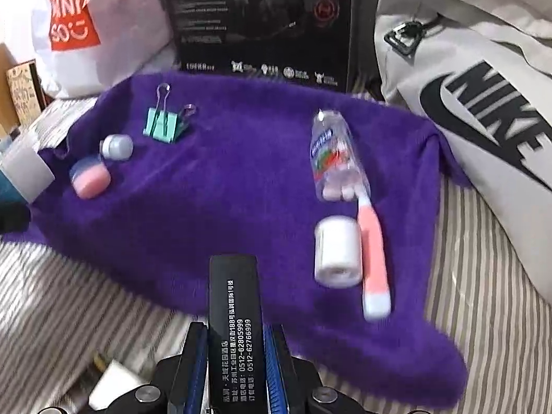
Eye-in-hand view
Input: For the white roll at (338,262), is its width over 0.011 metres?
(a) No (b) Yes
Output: (b)
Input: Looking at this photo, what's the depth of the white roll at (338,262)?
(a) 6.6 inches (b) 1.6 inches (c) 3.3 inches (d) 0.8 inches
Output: (a)
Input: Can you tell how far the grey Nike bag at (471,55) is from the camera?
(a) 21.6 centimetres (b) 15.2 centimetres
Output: (b)
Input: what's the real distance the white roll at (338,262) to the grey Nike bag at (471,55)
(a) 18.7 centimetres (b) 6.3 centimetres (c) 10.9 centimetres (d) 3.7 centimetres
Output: (a)
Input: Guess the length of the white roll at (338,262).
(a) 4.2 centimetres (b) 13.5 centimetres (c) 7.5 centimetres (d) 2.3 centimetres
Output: (a)
